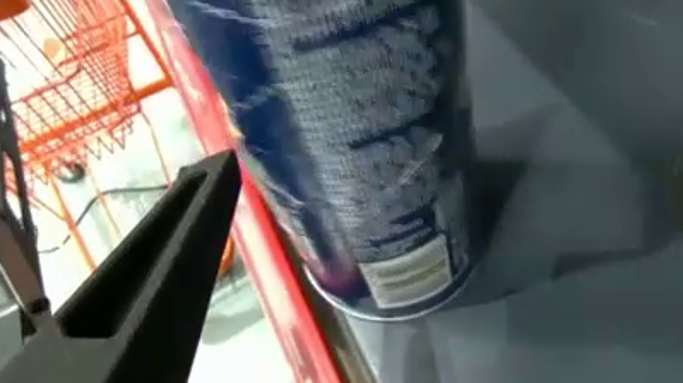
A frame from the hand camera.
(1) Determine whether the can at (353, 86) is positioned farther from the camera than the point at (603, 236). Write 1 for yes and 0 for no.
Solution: 0
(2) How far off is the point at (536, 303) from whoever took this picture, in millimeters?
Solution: around 198 millimeters
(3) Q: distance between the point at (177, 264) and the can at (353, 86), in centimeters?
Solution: around 5.3 centimeters
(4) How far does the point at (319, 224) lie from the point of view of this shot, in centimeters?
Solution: around 16.3 centimeters
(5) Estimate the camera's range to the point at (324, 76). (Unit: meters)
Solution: around 0.119 meters
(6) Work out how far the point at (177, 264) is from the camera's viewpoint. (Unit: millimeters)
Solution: around 93 millimeters
